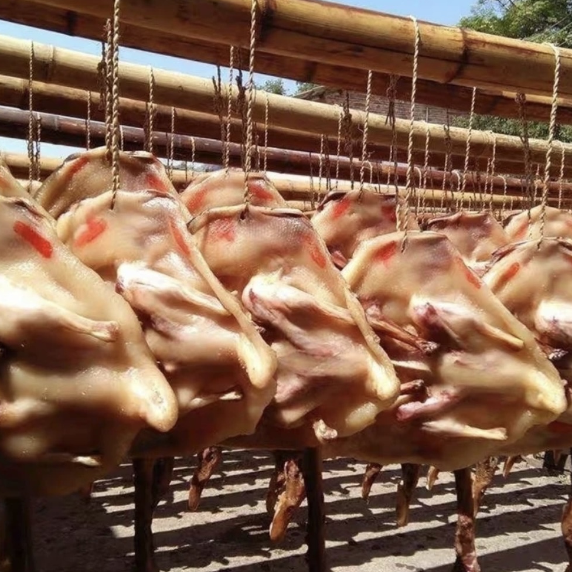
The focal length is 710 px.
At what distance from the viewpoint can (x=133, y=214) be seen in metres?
1.52

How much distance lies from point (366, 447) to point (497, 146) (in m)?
3.34

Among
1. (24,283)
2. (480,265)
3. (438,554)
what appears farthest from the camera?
(438,554)

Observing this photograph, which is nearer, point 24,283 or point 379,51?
point 24,283

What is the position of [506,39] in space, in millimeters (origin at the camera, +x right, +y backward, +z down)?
(712, -2293, -795)

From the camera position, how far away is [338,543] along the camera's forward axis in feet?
14.9

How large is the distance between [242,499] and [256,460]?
43.8 inches

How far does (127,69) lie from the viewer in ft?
10.3

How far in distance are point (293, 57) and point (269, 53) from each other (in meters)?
0.09

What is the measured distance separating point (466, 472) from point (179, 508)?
333cm

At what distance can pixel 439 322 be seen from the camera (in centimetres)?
177

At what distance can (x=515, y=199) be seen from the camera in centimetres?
660

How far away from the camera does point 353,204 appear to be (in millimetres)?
2305

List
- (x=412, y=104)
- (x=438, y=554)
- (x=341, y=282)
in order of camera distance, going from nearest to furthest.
(x=341, y=282) → (x=412, y=104) → (x=438, y=554)

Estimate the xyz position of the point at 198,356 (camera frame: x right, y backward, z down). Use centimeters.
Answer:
(-17, -139, 14)

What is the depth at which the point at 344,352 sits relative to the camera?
157 cm

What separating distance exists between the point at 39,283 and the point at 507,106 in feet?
8.01

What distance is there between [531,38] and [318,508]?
820 inches

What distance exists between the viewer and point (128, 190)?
175 cm

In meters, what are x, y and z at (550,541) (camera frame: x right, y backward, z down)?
(1.80, -4.81, 1.74)

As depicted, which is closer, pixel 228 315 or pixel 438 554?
pixel 228 315

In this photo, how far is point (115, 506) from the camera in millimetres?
4952

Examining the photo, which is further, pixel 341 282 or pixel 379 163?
pixel 379 163
